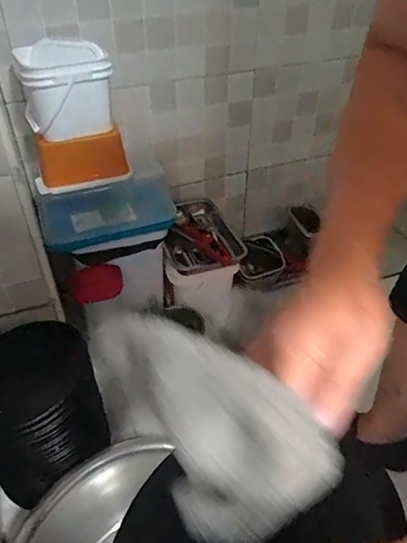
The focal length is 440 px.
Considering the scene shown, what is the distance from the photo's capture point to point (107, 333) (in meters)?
1.025

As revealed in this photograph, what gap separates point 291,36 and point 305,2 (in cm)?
7.9

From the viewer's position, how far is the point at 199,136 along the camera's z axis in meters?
1.203

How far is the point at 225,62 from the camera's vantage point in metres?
1.114

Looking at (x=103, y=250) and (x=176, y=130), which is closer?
(x=103, y=250)

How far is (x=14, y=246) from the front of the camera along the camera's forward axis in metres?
0.840

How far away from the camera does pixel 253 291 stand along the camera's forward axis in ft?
4.367

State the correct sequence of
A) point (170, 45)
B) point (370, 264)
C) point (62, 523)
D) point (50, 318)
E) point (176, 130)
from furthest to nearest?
1. point (176, 130)
2. point (170, 45)
3. point (50, 318)
4. point (62, 523)
5. point (370, 264)

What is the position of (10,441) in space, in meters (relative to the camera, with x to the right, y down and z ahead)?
(-0.397, 0.349, 0.897)

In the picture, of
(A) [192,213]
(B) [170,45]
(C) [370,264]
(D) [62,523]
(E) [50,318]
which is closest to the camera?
(C) [370,264]

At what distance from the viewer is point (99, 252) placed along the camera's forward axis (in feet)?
3.319

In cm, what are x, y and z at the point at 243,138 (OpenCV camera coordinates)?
(11.8, -38.9, 127.4)

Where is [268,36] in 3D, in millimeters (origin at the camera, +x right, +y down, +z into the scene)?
(165, -594, 1101)

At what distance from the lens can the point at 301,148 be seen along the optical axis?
4.463 feet

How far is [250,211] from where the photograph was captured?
4.700 ft

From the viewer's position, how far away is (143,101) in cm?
108.8

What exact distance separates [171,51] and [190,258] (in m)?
0.507

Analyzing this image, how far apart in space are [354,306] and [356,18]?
1.150 m

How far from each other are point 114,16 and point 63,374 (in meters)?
0.779

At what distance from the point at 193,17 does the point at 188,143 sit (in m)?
0.305

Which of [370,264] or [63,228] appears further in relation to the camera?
[63,228]

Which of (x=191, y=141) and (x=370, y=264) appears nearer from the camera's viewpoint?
(x=370, y=264)

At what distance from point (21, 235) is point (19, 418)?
1.268 ft
